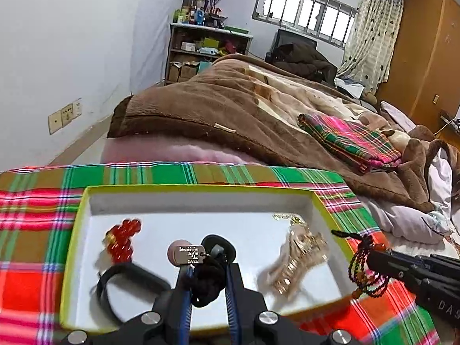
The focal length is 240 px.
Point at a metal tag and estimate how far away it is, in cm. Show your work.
Position in the image: (190, 254)
Edge pixels: (173, 256), (205, 254)
Apparent span = √((205 − 173)² + (256 − 254)²) = 32 px
Physical span ≈ 1.6 cm
Depth = focal length × physical span / apparent span = 240 × 1.6 / 32 = 12.0 cm
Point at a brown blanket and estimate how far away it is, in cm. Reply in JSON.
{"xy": [231, 115], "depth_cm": 47.9}
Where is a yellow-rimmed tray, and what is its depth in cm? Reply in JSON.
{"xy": [72, 253], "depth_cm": 17.5}
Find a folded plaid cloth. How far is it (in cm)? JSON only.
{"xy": [349, 141], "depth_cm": 62.9}
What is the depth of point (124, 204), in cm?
25.4
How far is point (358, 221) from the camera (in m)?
0.321
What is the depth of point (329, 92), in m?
1.424
